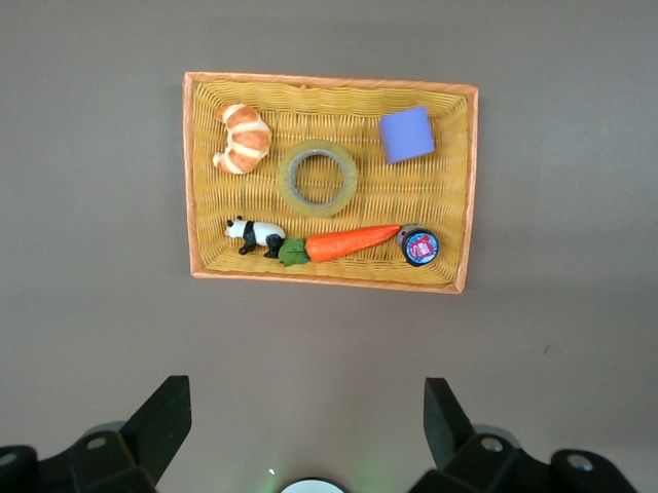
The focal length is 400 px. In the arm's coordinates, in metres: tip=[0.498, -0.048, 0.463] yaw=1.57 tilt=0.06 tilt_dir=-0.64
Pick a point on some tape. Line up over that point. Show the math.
Tape: pixel (309, 148)
Where the gripper would land: (336, 251)
Error right in the picture ≈ -0.035 m
Error up in the picture ≈ 0.151 m
Picture right, in the arm's axes = (cos(yaw), sin(yaw)) = (cos(1.57), sin(1.57)) = (0.001, 1.000)
Picture up, in the arm's axes = (-sin(yaw), cos(yaw)) = (-1.000, 0.001)
Move = error right × picture right + error up × picture up = -0.035 × (0.001, 1.000) + 0.151 × (-1.000, 0.001) = (-0.151, -0.035) m
Goal = tip + move = (0.498, -0.048) + (-0.151, -0.035) = (0.347, -0.083) m
Length of the move = √((-0.151)² + (-0.035)²) = 0.155 m
Lined up to begin with (within 0.02 m)? 0.155 ≥ 0.02, so no
